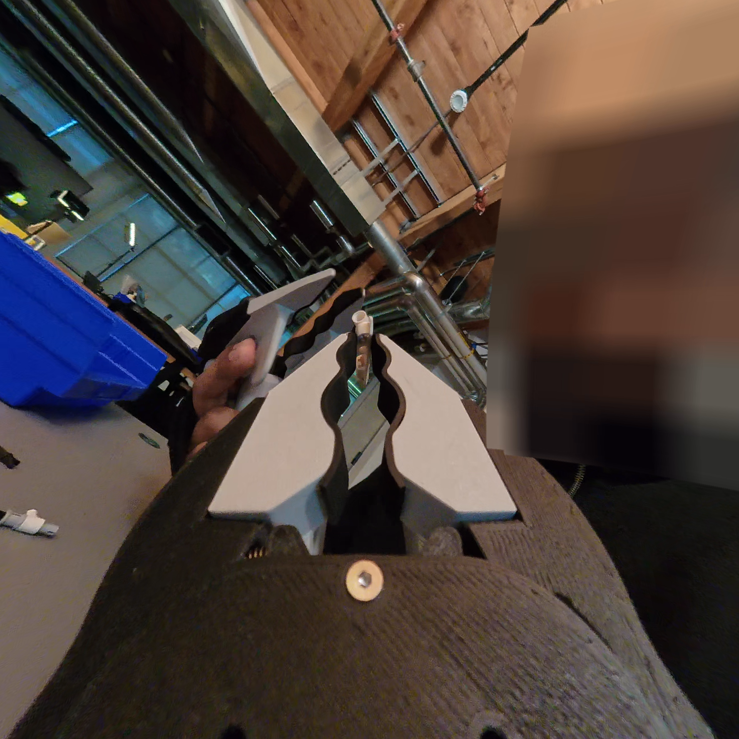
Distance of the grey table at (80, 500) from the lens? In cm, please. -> Roughly 21.4 cm.
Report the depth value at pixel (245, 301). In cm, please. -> Roughly 19.7 cm.
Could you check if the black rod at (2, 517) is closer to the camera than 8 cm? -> No.
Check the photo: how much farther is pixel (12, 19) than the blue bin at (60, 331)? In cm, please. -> Roughly 373.9 cm.
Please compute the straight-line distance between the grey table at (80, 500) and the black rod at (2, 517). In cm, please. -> Roughly 6.6 cm.
